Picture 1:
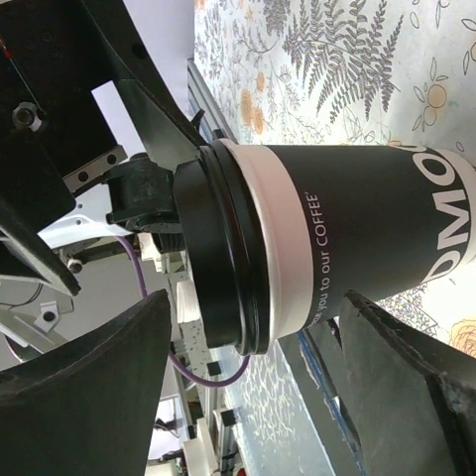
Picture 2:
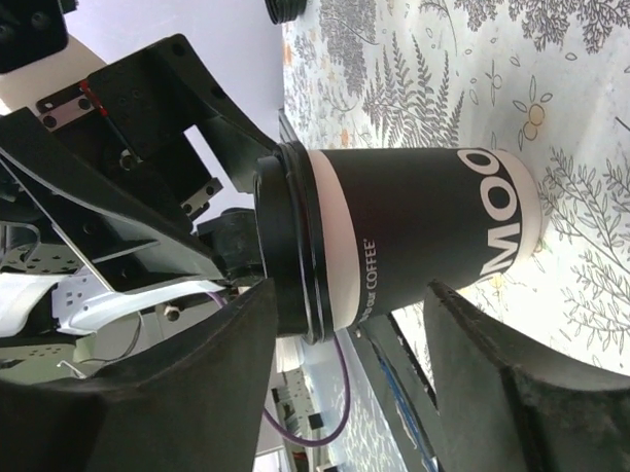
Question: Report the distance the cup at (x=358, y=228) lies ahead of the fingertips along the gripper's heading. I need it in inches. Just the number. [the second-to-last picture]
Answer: 1.0

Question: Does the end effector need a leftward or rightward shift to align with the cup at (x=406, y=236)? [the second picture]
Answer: right

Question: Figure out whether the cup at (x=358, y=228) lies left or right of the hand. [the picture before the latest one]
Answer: right

